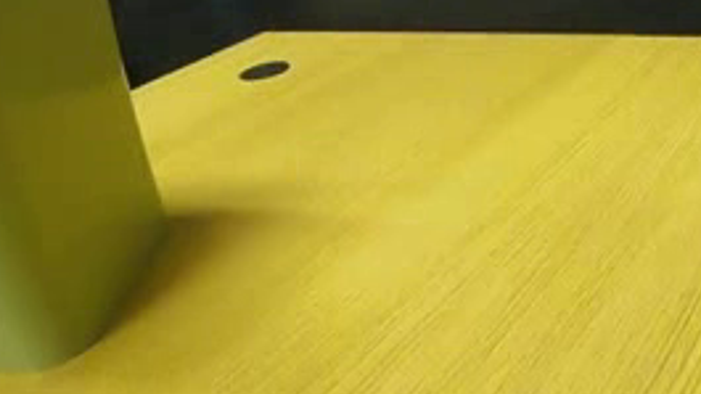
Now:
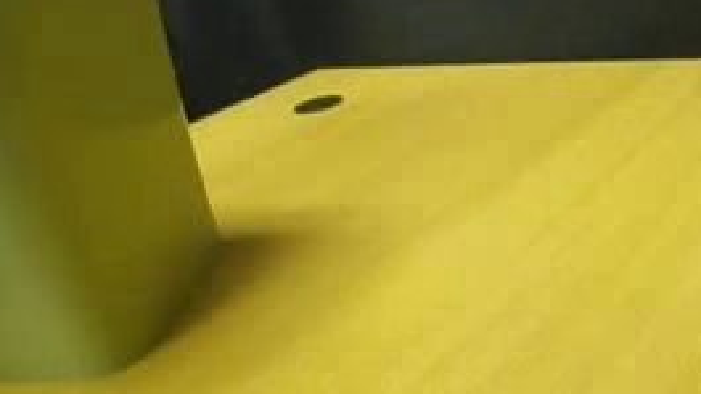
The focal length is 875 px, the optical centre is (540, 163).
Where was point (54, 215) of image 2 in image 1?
[7, 202]
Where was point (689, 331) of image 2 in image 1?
[637, 324]
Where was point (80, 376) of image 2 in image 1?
[34, 363]
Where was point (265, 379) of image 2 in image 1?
[222, 368]
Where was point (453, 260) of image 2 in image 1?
[402, 243]
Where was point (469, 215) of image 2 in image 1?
[417, 196]
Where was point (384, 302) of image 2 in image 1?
[335, 286]
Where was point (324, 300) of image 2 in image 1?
[277, 284]
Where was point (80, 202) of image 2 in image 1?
[33, 188]
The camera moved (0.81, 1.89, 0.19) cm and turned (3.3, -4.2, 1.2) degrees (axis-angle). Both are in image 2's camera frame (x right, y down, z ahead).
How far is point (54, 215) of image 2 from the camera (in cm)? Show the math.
Match in image 1: (7, 202)
Lens distortion: too large to triangulate
Depth by eye: about 37.2 cm
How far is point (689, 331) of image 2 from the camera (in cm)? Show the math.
Match in image 1: (637, 324)
Lens distortion: too large to triangulate
Depth by eye: about 37.6 cm
